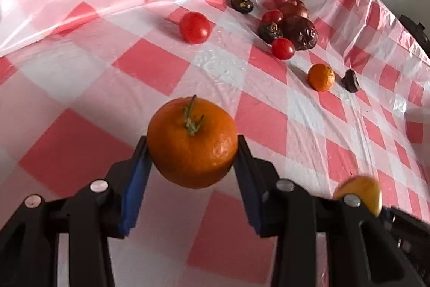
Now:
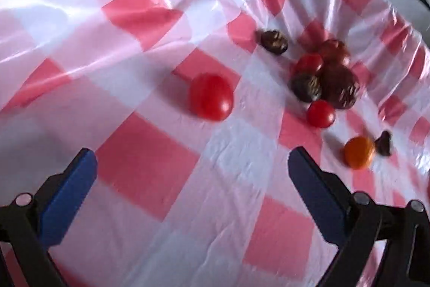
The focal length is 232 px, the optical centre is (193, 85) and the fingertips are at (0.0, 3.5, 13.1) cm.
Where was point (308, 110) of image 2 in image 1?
[272, 46]
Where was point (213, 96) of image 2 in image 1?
[195, 25]
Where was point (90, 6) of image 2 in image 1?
out of view
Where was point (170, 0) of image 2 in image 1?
out of view
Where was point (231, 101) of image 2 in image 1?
[209, 30]
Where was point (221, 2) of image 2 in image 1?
out of view
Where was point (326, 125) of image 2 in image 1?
[288, 56]
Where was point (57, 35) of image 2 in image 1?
out of view
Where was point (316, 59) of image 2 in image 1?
[277, 13]
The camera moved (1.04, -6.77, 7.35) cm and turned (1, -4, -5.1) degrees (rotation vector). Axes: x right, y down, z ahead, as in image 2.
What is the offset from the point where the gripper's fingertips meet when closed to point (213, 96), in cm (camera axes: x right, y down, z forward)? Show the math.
Same point in image 1: (195, 25)
Lens distortion: small
Corrected for the turn = (195, 25) rotated by (-1, 4, 5.1) degrees = (216, 30)
Shift in y = 30 - 96 = -66 px
Pixels from centre = 30 - 85 = -55 px
Depth = (focal length × move down - pixels from centre × move ahead) / shift = (232 × (-6.77) - (-55) × 7.35) / (-66) = (-1570.64 - (-404.25)) / (-66) = -1166.39 / (-66) = 17.7 cm
Right of the camera = (x - centre x) × depth / focal length = (213 - 193) × 17.7 / 232 = 1.5 cm
Down from the camera = (y - centre y) × depth / focal length = (96 - 85) × 17.7 / 232 = 0.8 cm
Offset = (right, down, depth) - fingertips = (1.5, 0.8, 17.7) - (0.0, 3.5, 13.1) = (1.5, -2.7, 4.6) cm
Between the fingers? no
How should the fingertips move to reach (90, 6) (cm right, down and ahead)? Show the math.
Same point in image 1: out of view, so can't triangulate
Estimated depth ≈ 14.9 cm
Right of the camera ≈ -7.4 cm
Down from the camera ≈ -5.7 cm
Offset = (right, down, depth) - fingertips = (-7.4, -5.7, 14.9) - (0.0, 3.5, 13.1) = (-7.4, -9.2, 1.8) cm
Between the fingers? no
